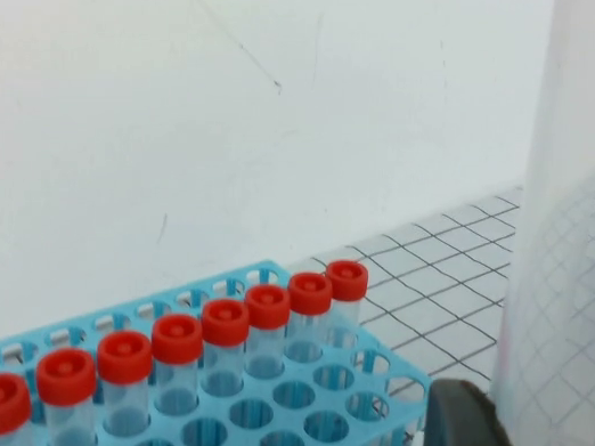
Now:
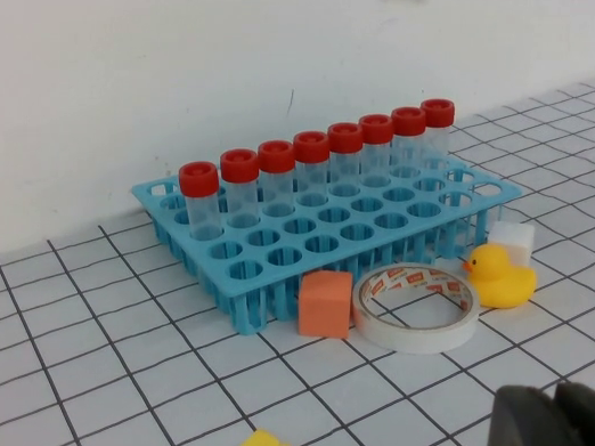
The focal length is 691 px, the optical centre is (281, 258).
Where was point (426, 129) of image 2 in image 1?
[332, 303]
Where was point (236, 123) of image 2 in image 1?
[89, 259]
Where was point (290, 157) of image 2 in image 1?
[145, 361]
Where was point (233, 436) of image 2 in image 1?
out of view
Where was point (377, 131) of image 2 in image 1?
[269, 315]
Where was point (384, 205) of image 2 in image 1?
[274, 416]
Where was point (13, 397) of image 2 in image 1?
out of view
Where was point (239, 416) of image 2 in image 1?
out of view
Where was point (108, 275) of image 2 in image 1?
out of view
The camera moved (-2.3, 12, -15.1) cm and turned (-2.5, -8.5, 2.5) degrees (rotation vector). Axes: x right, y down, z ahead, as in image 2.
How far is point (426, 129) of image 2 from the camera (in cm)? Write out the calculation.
Same point in image 1: (332, 303)
Lens distortion: small
Corrected for the turn = (332, 303) rotated by (2.5, 8.5, -2.5) degrees = (438, 269)
Parallax in y = 269 - 129 = 140 px
Pixels from centre = 269 - 258 = 11 px
Depth = (focal length × move down - pixels from centre × move ahead) / parallax = (691 × 12 - 11 × (-15.1)) / 140 = (8292 - (-166.1)) / 140 = 8458.1 / 140 = 60.4 cm
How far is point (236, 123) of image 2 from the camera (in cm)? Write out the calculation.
Same point in image 1: (89, 259)
Lens distortion: small
Corrected for the turn = (89, 259) rotated by (2.5, 8.5, -2.5) degrees = (195, 235)
Parallax in y = 235 - 123 = 112 px
Pixels from centre = 235 - 258 = -23 px
Depth = (focal length × move down - pixels from centre × move ahead) / parallax = (691 × 12 - (-23) × (-15.1)) / 112 = (8292 - 347.3) / 112 = 7944.7 / 112 = 70.9 cm
